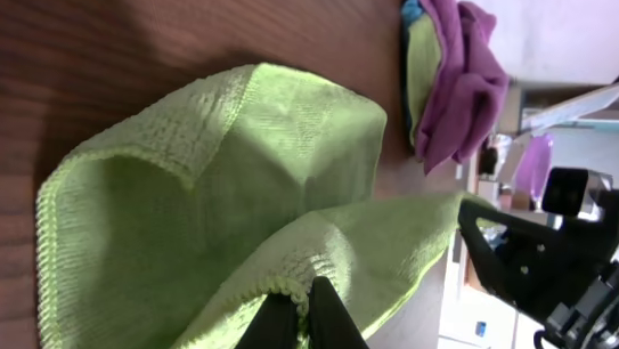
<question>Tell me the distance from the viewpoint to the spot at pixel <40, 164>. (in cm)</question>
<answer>That's 11.9 centimetres.</answer>
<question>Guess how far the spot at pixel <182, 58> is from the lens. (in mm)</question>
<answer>I'd estimate 163 millimetres.</answer>
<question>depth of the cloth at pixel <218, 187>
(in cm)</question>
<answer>18.9 centimetres, roughly.</answer>
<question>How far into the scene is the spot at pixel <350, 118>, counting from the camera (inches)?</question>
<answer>Its depth is about 11.9 inches.</answer>
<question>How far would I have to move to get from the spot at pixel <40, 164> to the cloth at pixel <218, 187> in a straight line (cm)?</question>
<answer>8.3 centimetres</answer>
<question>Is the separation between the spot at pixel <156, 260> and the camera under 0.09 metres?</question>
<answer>Nope</answer>
